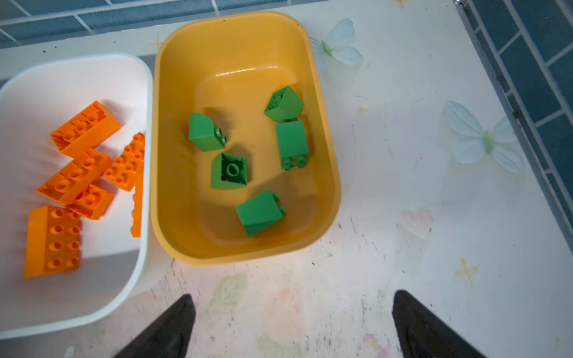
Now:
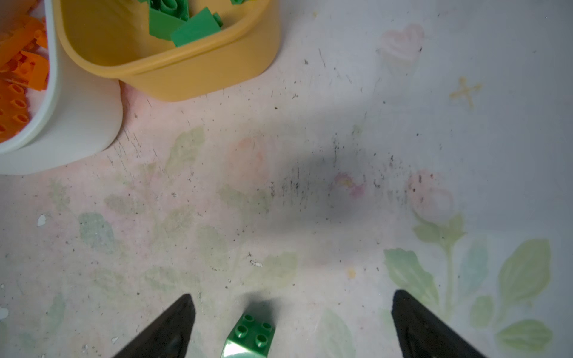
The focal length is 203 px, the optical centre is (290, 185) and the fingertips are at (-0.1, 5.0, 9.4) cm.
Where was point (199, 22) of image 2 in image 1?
[262, 203]
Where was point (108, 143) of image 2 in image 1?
[157, 281]
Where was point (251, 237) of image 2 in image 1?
out of view
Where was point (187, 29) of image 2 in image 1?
[253, 209]
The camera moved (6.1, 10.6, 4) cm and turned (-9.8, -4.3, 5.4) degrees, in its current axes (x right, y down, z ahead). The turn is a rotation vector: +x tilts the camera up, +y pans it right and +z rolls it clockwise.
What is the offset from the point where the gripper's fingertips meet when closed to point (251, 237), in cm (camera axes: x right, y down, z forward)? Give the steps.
In image 1: out of view, so can't triangulate
Depth ≈ 18.2 cm
Right of the camera ≈ -3.5 cm
Down from the camera ≈ 4.4 cm
From the fingertips = (right, down, depth) - fingertips = (-3.5, 4.4, 18.2) - (-0.1, 5.0, 9.4) = (-3.4, -0.6, 8.8) cm
Between the fingers? no
